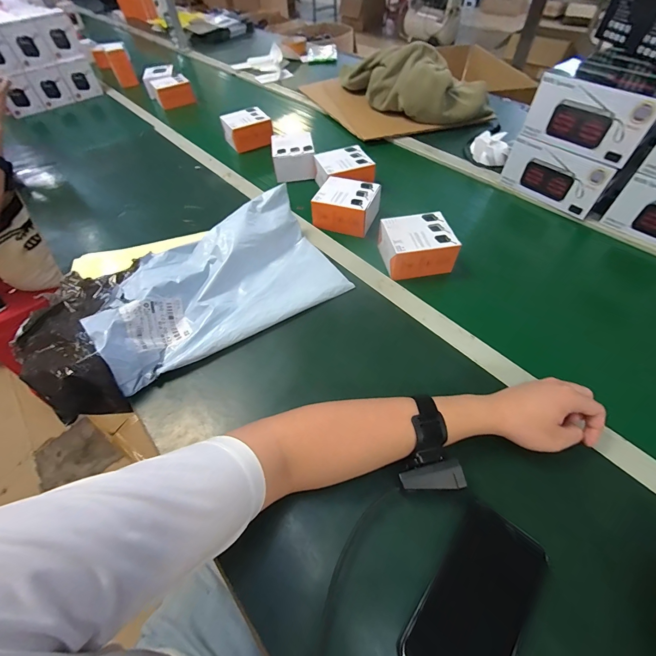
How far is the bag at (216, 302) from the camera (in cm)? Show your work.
Edges: (97, 353), (307, 238)
True size: about 39.4 cm
Size in pixels = sqrt((307 - 97)^2 + (353 - 238)^2) = 239 px
Focal length: about 320 px
Distance = focal length * true size / size in pixels = 320 * 39.4 / 239 = 52.8 cm
